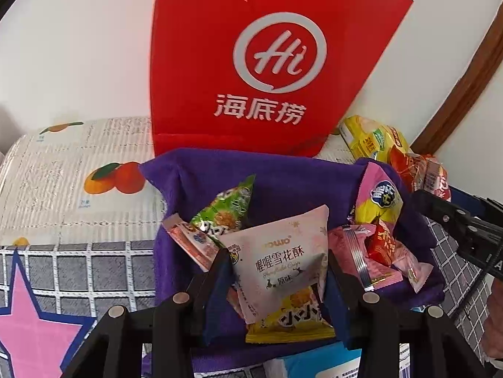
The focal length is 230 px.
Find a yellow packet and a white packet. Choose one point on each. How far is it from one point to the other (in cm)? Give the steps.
Yellow packet: at (298, 321), depth ~ 15.4 cm
White packet: at (280, 257), depth ~ 10.8 cm
Gap in the image plane ~ 6.7 cm
Depth gap = 15.4 - 10.8 = 4.6 cm
Distance = sqrt(gap in the image plane**2 + depth gap**2) = sqrt(6.7**2 + 4.6**2) = 8.1 cm
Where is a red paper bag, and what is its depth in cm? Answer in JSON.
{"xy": [270, 36], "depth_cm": 15.3}
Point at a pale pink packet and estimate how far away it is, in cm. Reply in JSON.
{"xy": [417, 271], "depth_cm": 24.9}
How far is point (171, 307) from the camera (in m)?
0.067
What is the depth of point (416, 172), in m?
0.338
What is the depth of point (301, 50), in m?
0.170
